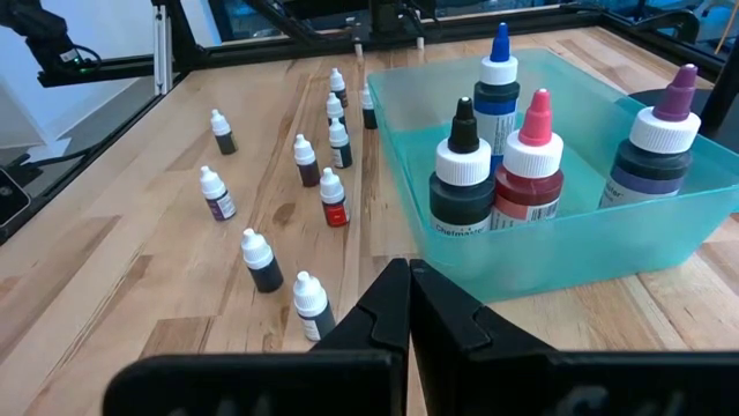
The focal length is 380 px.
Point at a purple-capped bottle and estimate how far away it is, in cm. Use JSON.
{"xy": [652, 161], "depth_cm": 19.1}
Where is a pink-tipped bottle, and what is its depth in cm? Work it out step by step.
Pixel: (529, 178)
Endpoints: (502, 158), (560, 161)
Size in pixels = √((560 - 502)² + (161 - 158)²) = 58 px
Physical size ≈ 2.7 cm
Depth = focal length · physical size / size in pixels = 380 · 2.7 / 58 = 17.7 cm
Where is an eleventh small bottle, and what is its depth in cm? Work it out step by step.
Pixel: (216, 194)
Endpoints: (203, 166), (227, 219)
Size in pixels = √((227 - 203)² + (219 - 166)²) = 58 px
Physical size ≈ 4.7 cm
Depth = focal length · physical size / size in pixels = 380 · 4.7 / 58 = 30.8 cm
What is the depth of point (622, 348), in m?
0.20
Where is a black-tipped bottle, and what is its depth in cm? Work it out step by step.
Pixel: (460, 180)
Endpoints: (435, 166), (489, 166)
Size in pixels = 489 - 435 = 54 px
Physical size ≈ 2.6 cm
Depth = focal length · physical size / size in pixels = 380 · 2.6 / 54 = 18.3 cm
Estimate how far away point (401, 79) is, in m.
0.37
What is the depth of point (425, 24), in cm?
65.8
